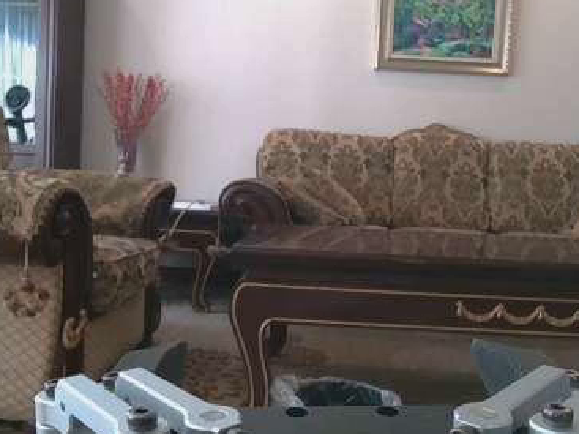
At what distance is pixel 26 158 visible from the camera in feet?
11.09

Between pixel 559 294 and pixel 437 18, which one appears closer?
pixel 559 294

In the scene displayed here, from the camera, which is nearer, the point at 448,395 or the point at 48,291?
the point at 48,291

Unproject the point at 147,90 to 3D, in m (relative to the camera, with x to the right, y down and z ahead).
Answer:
(-0.840, -0.748, 3.681)

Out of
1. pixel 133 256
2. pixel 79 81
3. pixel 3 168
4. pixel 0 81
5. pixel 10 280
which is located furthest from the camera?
pixel 79 81

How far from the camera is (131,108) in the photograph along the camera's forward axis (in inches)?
141.98

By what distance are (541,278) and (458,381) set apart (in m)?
0.69

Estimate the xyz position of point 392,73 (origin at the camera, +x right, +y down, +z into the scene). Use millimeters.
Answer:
(609, -853, 3677)

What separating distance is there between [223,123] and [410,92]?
44.75 inches

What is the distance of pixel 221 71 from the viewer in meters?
3.72

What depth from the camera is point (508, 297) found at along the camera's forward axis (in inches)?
64.70

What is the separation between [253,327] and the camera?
1683 mm

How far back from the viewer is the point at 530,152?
3390mm

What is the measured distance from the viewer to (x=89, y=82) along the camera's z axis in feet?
12.35

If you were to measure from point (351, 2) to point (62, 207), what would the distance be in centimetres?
265.5

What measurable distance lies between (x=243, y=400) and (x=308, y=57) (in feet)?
7.73

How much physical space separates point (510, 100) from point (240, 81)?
1606 mm

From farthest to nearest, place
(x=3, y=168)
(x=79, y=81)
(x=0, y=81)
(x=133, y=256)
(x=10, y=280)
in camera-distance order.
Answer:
(x=79, y=81) > (x=0, y=81) > (x=3, y=168) > (x=133, y=256) > (x=10, y=280)

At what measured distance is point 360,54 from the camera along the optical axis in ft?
12.06

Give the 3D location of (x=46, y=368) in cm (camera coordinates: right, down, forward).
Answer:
(-59.8, 37.3, 153.3)

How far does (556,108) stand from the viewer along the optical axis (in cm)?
363.5

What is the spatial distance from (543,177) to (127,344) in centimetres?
235.5
